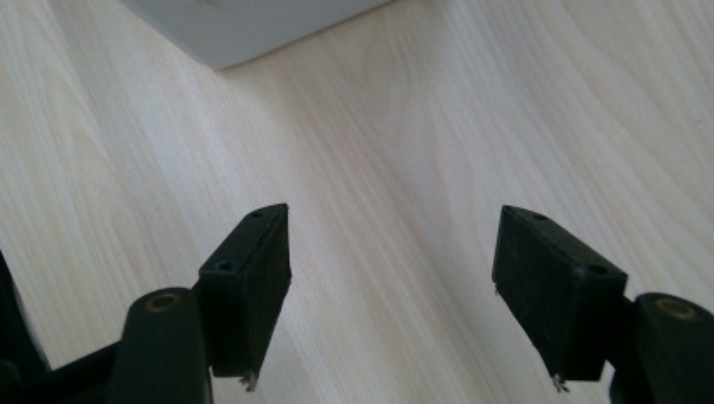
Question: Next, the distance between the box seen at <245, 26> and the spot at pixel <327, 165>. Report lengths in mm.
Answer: Approx. 81 mm.

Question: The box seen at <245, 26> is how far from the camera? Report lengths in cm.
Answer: Approx. 17.2 cm.

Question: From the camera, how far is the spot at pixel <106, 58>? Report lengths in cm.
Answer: Approx. 21.4 cm.

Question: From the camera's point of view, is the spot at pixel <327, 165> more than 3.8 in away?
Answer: Yes.

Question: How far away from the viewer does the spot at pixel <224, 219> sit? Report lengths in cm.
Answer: Approx. 20.9 cm.

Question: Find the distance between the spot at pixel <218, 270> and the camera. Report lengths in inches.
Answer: Approx. 2.7 in.

